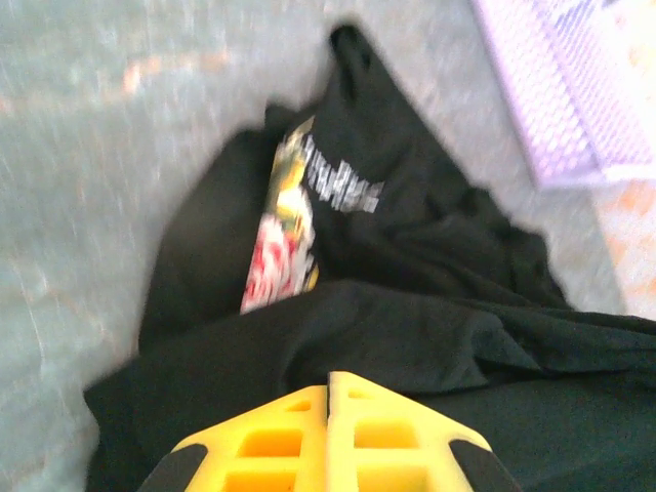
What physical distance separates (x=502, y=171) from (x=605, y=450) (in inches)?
14.65

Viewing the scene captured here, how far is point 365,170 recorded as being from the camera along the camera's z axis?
303 millimetres

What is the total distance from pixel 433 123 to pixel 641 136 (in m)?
0.418

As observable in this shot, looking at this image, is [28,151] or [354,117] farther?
[354,117]

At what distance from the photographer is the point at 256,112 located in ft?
0.995

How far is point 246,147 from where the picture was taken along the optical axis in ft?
0.891

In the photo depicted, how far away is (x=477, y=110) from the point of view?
49.2 cm

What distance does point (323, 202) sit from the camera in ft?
0.901

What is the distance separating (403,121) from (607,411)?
0.847ft

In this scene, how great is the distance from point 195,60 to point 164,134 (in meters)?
0.067

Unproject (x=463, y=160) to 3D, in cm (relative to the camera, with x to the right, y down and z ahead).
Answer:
(15.6, -9.6, 44.5)

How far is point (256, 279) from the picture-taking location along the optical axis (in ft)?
0.775

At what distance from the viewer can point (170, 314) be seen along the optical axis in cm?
22.0

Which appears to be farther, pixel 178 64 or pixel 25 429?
pixel 178 64

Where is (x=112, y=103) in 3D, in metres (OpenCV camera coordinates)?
(-0.129, -0.088, 0.244)

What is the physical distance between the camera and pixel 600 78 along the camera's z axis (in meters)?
0.649

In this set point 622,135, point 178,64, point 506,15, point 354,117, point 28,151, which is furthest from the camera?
point 622,135

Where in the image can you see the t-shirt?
(432,337)
